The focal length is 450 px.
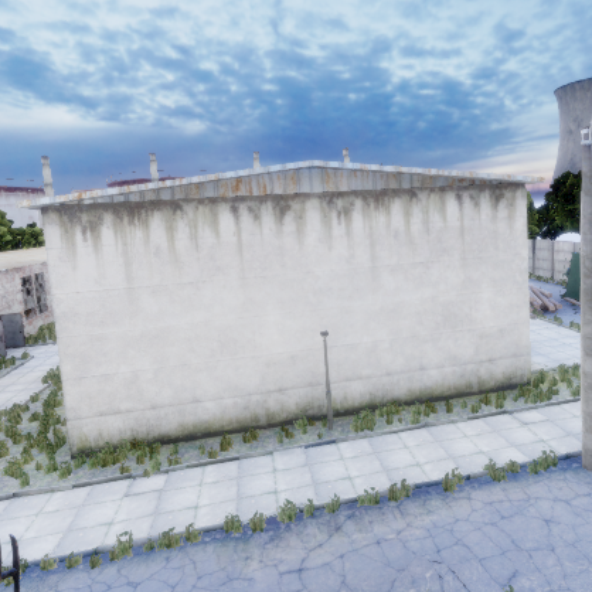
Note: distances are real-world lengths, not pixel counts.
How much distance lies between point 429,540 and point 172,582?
539cm

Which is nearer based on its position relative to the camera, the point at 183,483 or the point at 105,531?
the point at 105,531

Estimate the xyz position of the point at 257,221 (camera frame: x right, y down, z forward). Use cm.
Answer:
(-123, -253, 1523)

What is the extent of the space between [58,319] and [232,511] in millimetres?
7988

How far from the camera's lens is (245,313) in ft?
51.5

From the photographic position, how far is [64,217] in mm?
14677

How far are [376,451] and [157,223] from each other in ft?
32.2

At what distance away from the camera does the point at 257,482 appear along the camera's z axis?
522 inches

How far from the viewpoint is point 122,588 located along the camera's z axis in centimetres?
1019

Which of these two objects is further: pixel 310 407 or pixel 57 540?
pixel 310 407

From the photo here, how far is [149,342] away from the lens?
51.0 feet

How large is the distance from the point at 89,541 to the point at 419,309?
11488mm

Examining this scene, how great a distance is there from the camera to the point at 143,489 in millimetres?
13571

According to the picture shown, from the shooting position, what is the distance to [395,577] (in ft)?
30.5

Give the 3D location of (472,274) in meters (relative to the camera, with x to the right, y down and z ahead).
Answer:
(6.63, -0.84, 16.26)

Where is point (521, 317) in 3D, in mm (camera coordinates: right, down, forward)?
(8792, 842, 16751)

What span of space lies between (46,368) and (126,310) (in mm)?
14147

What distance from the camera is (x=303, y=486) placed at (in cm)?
1275

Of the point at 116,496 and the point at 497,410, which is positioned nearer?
the point at 116,496

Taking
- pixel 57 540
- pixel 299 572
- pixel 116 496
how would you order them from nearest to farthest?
1. pixel 299 572
2. pixel 57 540
3. pixel 116 496

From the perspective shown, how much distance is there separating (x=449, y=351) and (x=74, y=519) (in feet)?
40.6

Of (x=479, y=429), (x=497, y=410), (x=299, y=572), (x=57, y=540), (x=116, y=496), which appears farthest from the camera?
(x=497, y=410)

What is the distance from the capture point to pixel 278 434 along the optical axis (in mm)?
15922
